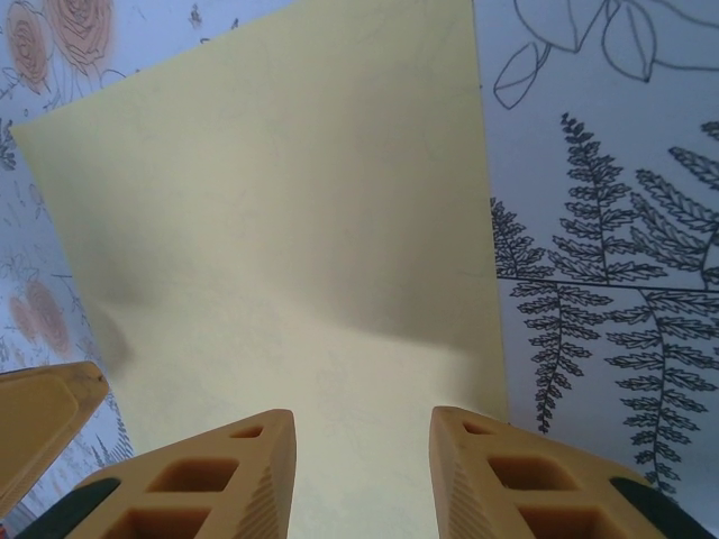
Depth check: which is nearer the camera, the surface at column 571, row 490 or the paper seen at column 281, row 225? the surface at column 571, row 490
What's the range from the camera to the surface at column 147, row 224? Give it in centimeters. 15.2 cm
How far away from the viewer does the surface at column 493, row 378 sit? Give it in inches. 3.7 in
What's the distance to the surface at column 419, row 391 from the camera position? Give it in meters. 0.107 m
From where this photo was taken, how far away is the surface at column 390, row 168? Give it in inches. 3.6 in
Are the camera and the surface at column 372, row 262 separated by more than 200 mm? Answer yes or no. no
